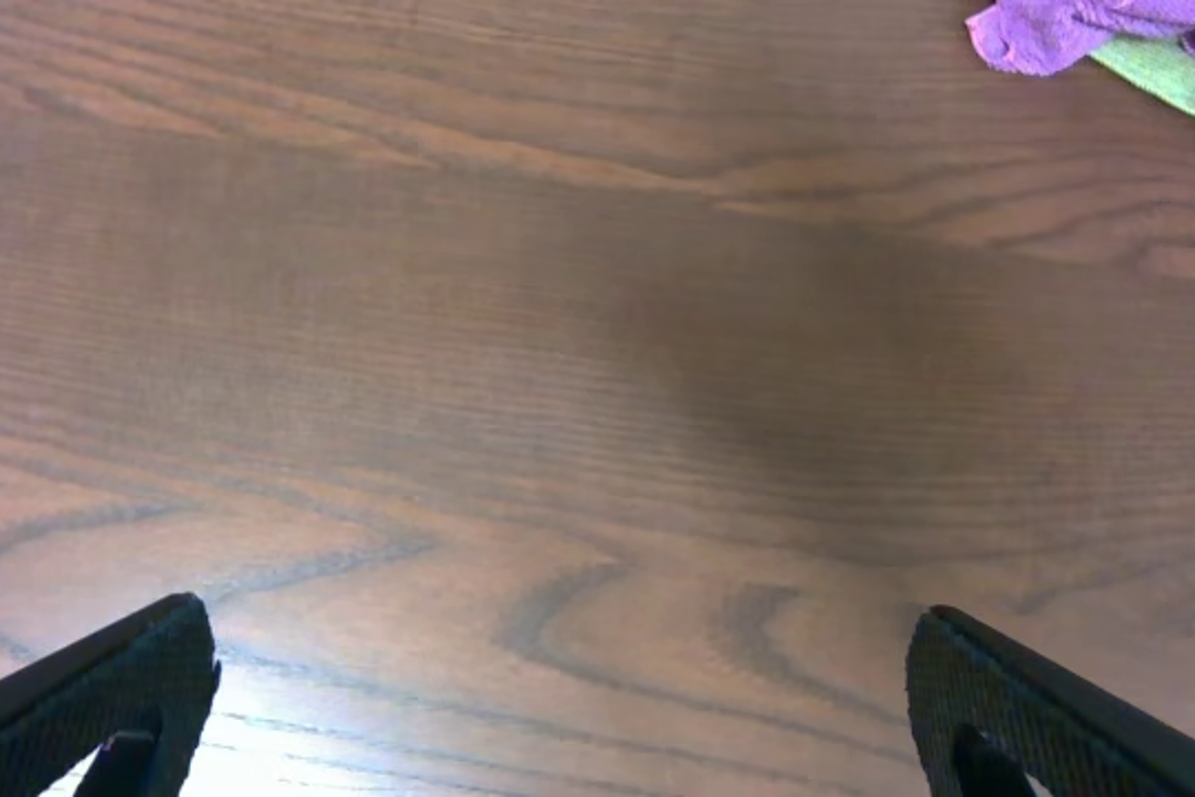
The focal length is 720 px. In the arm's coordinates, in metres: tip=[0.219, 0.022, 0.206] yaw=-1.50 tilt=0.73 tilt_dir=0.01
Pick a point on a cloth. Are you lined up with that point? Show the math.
Cloth: pixel (1034, 34)
Where the gripper would land, going straight down: (523, 628)
Offset right in the image ~ 0.265 m
Offset up in the image ~ 0.303 m
Image right, in the arm's axes = (cos(yaw), sin(yaw)) = (cos(-1.50), sin(-1.50)) = (0.071, -0.997)
Image up, in the arm's axes = (-sin(yaw), cos(yaw)) = (0.997, 0.071)
Move = offset right * image right + offset up * image up = 0.265 * (0.071, -0.997) + 0.303 * (0.997, 0.071) = (0.321, -0.243) m
Goal = tip + move = (0.219, 0.022) + (0.321, -0.243) = (0.540, -0.221) m
Distance to move = sqrt(0.321**2 + (-0.243)**2) = 0.403 m
Lined up (within 0.02 m)? 0.403 >= 0.02, so no
